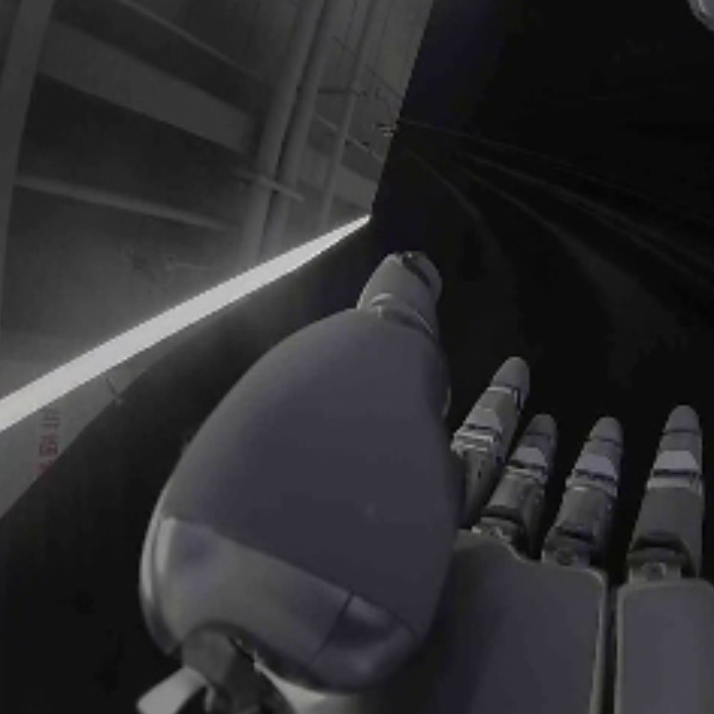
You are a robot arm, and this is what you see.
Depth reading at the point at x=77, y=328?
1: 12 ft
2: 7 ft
2
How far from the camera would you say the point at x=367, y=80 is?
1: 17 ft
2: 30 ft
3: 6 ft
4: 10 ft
4
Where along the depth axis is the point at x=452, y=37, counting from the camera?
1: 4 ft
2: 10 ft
1
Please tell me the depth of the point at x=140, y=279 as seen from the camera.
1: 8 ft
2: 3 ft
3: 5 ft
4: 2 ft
1
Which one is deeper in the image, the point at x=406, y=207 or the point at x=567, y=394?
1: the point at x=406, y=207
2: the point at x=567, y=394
1
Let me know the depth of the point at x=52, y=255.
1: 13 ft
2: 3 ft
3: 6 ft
3
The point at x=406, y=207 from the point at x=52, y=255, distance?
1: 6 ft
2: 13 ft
1
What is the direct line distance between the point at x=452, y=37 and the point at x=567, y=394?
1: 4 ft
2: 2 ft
1
